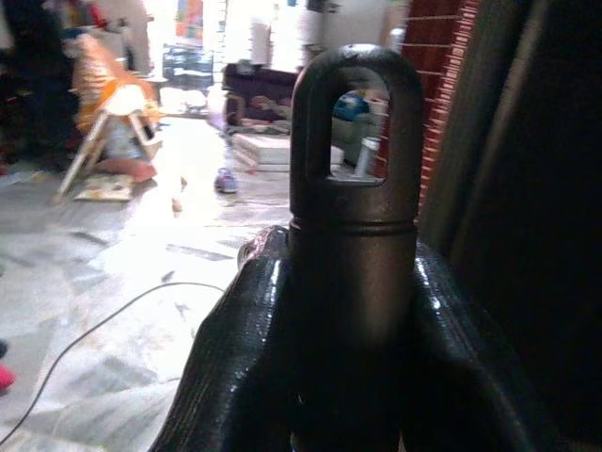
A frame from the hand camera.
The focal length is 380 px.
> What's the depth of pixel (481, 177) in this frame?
Its depth is about 32.3 inches.
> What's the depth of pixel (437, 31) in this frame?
Its depth is about 29.8 inches.
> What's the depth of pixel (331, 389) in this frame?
Its depth is about 2.7 inches.
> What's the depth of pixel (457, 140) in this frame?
Its depth is about 30.7 inches.
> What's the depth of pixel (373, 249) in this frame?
Its depth is about 2.4 inches.
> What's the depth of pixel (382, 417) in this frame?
Its depth is about 2.7 inches.
